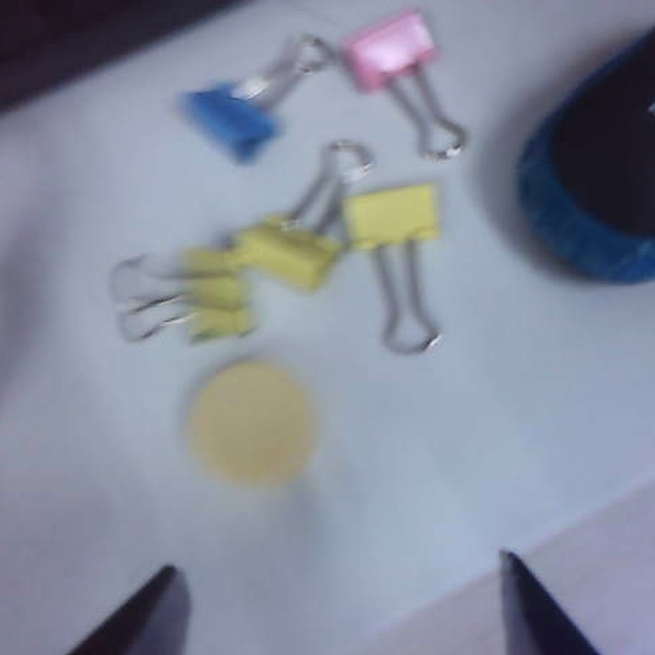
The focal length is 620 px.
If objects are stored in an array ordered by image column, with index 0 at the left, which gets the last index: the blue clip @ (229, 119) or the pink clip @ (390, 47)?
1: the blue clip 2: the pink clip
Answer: 2
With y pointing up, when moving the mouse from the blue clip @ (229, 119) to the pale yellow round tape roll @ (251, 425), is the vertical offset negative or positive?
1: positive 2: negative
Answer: 2
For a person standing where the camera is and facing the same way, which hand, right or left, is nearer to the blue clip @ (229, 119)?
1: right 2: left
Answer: 2
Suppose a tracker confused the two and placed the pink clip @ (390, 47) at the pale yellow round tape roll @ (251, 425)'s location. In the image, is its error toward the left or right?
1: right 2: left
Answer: 2
